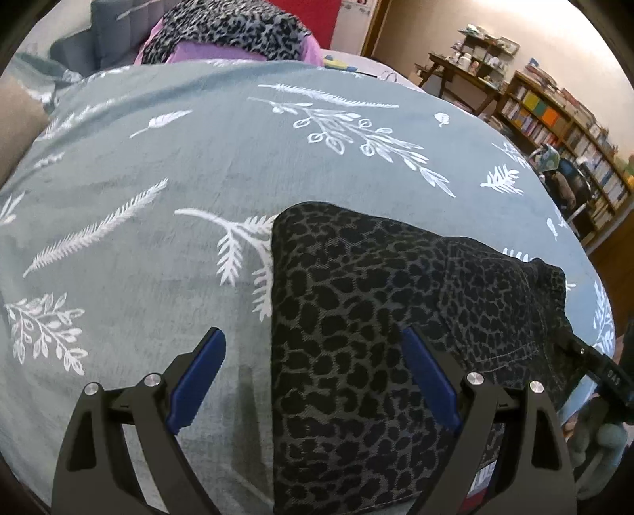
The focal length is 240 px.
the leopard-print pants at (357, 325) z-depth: 4.8in
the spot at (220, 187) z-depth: 8.3in
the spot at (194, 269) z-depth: 6.4in
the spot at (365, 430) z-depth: 3.6in
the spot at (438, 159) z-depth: 14.3in
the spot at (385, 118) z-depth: 15.9in
